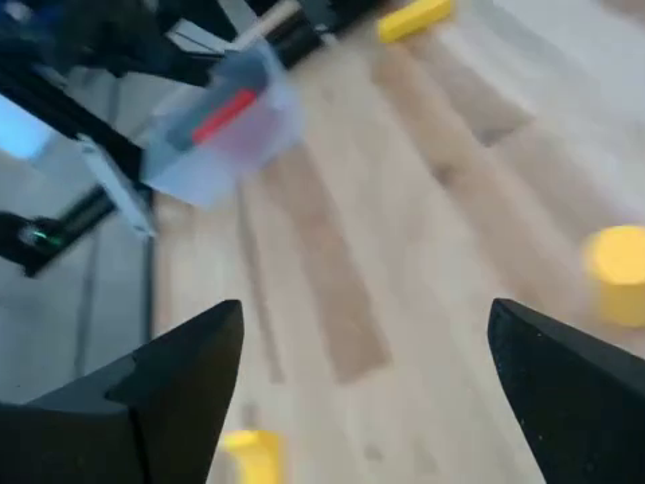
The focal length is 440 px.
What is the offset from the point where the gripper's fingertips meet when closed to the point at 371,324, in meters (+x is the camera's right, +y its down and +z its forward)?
(0.025, 0.042, 0.212)

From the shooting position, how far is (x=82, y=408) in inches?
2.25

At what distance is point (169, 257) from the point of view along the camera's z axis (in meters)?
0.52

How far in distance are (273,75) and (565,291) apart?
33.5 centimetres

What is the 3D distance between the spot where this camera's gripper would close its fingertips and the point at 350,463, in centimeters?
21.4

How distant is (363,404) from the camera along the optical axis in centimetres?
29.6

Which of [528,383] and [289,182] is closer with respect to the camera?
[528,383]

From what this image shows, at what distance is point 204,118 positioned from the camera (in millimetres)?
564

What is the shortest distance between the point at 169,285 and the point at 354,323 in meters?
0.25

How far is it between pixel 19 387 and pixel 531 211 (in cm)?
273.6

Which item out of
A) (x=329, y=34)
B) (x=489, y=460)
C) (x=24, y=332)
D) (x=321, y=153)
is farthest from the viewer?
(x=24, y=332)

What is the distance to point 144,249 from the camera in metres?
0.56

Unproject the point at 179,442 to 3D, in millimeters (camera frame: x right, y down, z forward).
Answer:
(-24, 33, 72)

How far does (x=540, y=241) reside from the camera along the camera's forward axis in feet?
0.92

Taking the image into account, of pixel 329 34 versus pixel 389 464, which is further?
pixel 329 34

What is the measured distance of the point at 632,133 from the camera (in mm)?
277

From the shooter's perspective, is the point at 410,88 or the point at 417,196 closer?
the point at 417,196

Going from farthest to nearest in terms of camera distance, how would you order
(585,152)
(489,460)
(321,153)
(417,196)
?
(321,153) → (417,196) → (585,152) → (489,460)

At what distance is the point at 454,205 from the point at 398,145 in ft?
0.29

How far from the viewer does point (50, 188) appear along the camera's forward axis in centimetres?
308.9

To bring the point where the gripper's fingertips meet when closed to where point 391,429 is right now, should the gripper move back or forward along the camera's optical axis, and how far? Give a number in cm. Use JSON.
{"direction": "forward", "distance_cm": 16.9}

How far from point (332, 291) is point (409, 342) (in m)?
0.08

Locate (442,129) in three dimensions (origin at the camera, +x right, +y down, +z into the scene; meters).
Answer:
(0.102, -0.095, 0.369)

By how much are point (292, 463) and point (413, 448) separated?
0.09 meters

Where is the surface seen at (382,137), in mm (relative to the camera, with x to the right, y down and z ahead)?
(56, -97, 405)

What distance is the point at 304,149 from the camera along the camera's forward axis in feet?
1.53

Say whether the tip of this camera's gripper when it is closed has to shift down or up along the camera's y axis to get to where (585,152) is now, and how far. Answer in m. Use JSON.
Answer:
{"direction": "up", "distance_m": 0.079}
